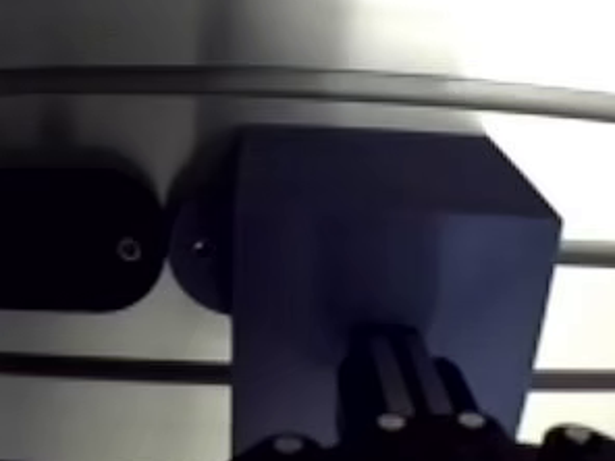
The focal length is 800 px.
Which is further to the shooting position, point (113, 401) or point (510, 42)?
point (113, 401)

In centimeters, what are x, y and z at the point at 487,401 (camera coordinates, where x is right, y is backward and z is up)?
(4.4, -19.0, -4.2)

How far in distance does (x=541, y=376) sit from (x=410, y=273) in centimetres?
12.6

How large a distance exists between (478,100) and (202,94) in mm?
84

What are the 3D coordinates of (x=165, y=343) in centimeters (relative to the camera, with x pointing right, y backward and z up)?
(-4.8, -26.3, -3.8)

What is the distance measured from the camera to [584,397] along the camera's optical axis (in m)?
0.28

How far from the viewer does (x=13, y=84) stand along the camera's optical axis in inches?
9.17

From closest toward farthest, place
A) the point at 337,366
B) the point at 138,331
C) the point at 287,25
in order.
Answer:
the point at 337,366
the point at 287,25
the point at 138,331

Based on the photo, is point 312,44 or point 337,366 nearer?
point 337,366

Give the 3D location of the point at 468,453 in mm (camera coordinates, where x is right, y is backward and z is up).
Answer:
(27, -126, -36)

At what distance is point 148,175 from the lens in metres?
0.24

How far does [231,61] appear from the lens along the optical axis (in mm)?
227

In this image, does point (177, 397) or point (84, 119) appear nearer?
point (84, 119)

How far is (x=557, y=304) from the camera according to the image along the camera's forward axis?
26.3 cm

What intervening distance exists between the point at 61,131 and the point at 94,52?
1.07 inches

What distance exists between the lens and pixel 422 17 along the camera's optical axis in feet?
0.74

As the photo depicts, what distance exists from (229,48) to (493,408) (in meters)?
0.12

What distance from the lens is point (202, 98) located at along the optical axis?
0.23 meters

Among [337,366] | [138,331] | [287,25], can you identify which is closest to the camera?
[337,366]

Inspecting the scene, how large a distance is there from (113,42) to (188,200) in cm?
5.3

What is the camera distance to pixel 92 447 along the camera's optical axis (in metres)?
0.28

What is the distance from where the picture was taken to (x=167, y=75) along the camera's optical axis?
23.5 centimetres

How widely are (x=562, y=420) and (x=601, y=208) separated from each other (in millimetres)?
84
